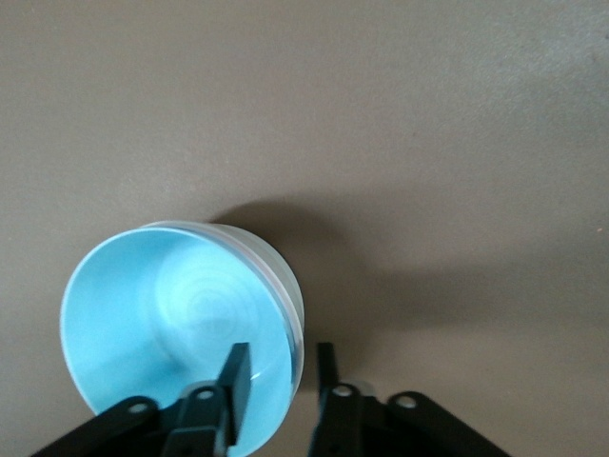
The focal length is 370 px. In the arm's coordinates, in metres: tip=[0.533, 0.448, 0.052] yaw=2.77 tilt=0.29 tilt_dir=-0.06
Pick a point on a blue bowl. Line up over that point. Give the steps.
Blue bowl: at (176, 334)
Where the gripper would land: (308, 320)
Error right in the picture ≈ -0.071 m
Error up in the picture ≈ -0.007 m
Picture right, in the arm's axes = (cos(yaw), sin(yaw)) = (cos(2.77), sin(2.77)) = (-0.932, 0.363)
Picture up, in the arm's axes = (-sin(yaw), cos(yaw)) = (-0.363, -0.932)
Move = error right · picture right + error up · picture up = -0.071 · (-0.932, 0.363) + (-0.007) · (-0.363, -0.932) = (0.069, -0.019) m
Goal = tip + move = (0.533, 0.448) + (0.069, -0.019) = (0.602, 0.429) m
Length of the move = √(0.069² + (-0.019)²) = 0.072 m
Lined up before moving (within 0.02 m)? 0.072 ≥ 0.02, so no
